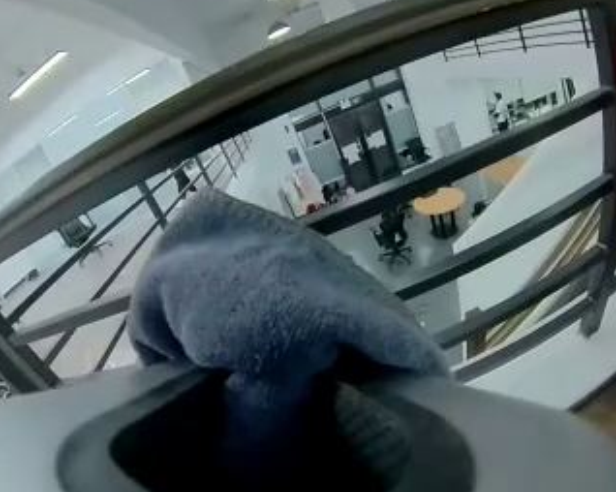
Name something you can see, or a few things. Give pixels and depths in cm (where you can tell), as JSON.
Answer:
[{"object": "cloth", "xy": [270, 295]}, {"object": "handrail", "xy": [415, 14], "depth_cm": 31.5}]

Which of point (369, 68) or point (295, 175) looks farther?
point (295, 175)

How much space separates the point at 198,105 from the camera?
335mm

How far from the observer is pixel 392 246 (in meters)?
5.754

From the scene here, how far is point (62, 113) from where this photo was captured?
4.127 metres

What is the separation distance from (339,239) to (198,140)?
7188mm

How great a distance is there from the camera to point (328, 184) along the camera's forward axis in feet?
30.035

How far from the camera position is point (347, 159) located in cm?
889.5

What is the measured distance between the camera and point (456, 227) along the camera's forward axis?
241.46 inches

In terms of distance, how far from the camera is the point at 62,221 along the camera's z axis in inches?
14.97

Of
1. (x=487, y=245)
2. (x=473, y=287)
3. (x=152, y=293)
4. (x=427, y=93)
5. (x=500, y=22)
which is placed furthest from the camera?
(x=427, y=93)

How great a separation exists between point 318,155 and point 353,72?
8.756m

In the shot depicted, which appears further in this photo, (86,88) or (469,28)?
(86,88)

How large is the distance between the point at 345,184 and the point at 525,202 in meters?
7.123

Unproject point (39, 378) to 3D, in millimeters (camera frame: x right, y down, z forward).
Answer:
(-666, 369, 542)

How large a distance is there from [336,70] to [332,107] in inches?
342.39

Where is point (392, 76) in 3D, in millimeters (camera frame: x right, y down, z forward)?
(2656, -4957, 7869)

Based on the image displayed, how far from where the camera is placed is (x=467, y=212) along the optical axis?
629.3 cm
